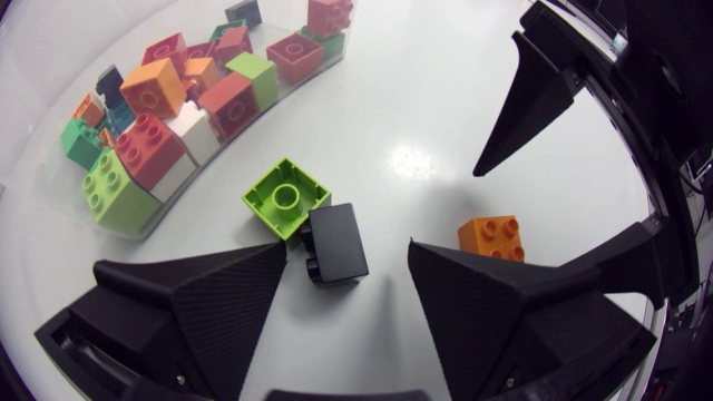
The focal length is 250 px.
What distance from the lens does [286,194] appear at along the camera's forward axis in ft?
0.41

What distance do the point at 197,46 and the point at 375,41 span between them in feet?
0.61

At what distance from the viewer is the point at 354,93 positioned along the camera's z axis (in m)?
0.18

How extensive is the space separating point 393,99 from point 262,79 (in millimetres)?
97

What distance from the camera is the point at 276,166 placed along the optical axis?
122mm

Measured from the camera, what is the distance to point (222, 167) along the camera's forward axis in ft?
0.48

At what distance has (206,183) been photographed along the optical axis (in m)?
0.14

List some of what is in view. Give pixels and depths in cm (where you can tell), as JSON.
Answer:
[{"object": "lime-green square one-stud brick", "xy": [284, 198]}, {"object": "small black boxy brick", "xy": [334, 243], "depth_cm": 9.8}]

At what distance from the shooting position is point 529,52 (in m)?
0.08

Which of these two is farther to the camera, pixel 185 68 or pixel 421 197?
pixel 421 197

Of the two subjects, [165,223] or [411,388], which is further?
[165,223]

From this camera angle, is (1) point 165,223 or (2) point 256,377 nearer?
(2) point 256,377

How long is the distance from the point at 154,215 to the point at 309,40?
14.9 cm

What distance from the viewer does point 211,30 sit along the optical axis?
0.09 m

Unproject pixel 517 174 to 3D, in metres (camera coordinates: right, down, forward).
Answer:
(0.128, -0.006, 0.158)

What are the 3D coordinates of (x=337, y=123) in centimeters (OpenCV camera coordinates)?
(-0.6, -4.0, 16.8)

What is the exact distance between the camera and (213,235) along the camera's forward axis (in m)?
0.13

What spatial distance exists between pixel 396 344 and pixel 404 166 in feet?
0.34
